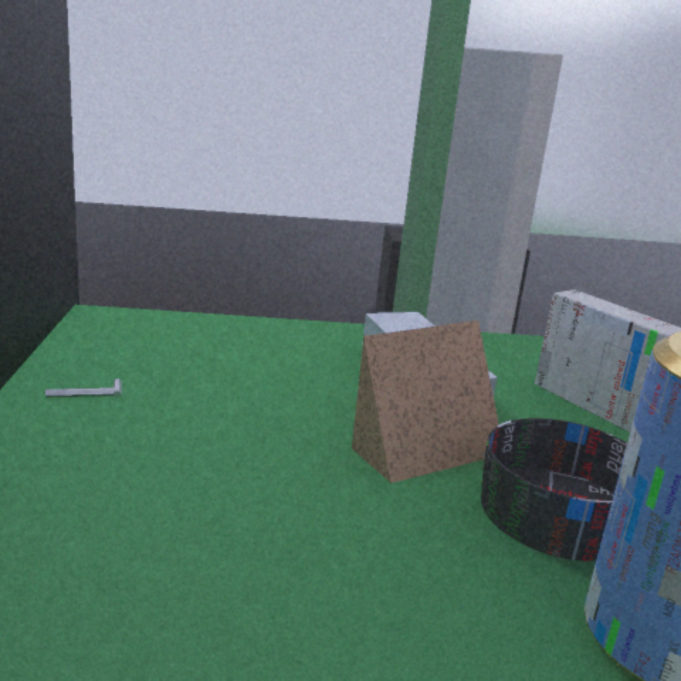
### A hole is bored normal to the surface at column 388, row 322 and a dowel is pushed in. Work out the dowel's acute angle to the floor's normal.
1 deg.

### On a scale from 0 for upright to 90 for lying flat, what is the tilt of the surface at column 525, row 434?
2 deg.

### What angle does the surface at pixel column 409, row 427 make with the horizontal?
61 deg.

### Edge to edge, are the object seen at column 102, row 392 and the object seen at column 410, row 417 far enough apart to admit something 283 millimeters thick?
No.

